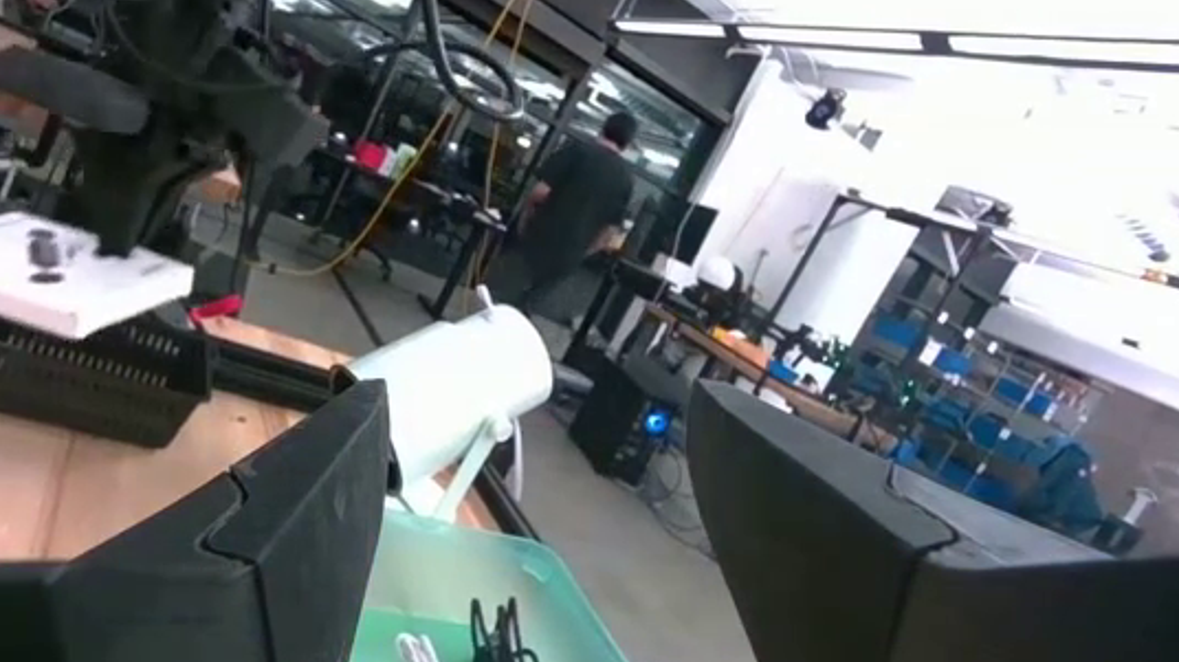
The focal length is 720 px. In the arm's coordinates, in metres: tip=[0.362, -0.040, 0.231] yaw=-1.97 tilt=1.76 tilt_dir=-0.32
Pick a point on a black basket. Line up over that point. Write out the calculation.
Black basket: at (115, 385)
Where the gripper would land: below the image
Offset right in the image: about -0.190 m
Offset up in the image: about 0.345 m
Image right, in the arm's axes = (cos(yaw), sin(yaw)) = (cos(-1.97), sin(-1.97)) = (-0.389, -0.921)
Image up, in the arm's axes = (-sin(yaw), cos(yaw)) = (0.921, -0.389)
Move = offset right * image right + offset up * image up = -0.190 * (-0.389, -0.921) + 0.345 * (0.921, -0.389) = (0.392, 0.041) m
New position = tip + move = (0.362, -0.040) + (0.392, 0.041) = (0.754, 0.001) m
Distance to move = sqrt(0.392^2 + 0.041^2) = 0.394 m
Lined up before the move (within 0.02 m)? 0.394 >= 0.02, so no
